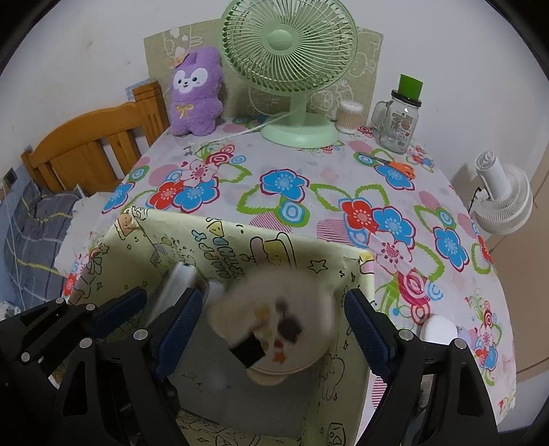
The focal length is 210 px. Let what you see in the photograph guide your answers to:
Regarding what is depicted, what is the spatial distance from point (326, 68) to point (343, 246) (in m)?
0.283

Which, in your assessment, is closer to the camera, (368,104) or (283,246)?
(283,246)

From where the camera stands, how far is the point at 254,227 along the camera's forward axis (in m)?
0.137

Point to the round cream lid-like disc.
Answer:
(278,329)

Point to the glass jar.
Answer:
[395, 117]

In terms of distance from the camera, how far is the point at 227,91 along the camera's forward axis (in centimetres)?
44.5

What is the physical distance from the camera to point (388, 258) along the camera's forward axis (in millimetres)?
235

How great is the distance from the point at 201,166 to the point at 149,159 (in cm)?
14.8

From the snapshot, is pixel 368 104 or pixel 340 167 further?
pixel 368 104

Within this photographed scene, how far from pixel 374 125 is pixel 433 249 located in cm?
34.8

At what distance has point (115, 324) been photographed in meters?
0.097

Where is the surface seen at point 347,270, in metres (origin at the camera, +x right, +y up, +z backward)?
(0.051, -0.024, -0.136)

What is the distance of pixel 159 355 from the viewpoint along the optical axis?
6.2 cm

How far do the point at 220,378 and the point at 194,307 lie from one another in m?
0.100

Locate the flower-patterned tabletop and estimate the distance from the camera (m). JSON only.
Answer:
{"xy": [309, 178], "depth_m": 0.327}

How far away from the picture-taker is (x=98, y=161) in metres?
0.541

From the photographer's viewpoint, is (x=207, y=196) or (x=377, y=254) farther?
(x=207, y=196)

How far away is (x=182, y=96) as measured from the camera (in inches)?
14.24

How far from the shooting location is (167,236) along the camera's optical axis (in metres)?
0.157

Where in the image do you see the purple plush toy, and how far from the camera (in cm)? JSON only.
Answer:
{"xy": [196, 93], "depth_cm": 36.1}

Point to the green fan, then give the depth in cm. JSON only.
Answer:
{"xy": [292, 69], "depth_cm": 24.5}

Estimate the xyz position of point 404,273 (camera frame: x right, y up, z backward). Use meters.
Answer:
(0.162, -0.048, -0.220)
